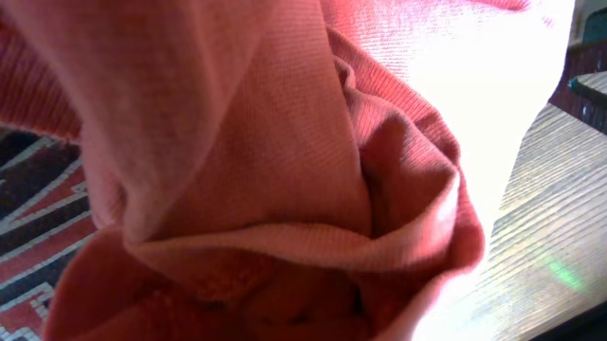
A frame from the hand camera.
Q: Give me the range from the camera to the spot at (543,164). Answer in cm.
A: 18
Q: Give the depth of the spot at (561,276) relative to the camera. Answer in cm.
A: 25
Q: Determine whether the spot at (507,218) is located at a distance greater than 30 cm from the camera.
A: No.
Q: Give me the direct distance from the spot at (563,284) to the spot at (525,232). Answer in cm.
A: 10
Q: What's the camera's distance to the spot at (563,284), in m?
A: 0.26
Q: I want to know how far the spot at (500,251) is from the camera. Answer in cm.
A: 21
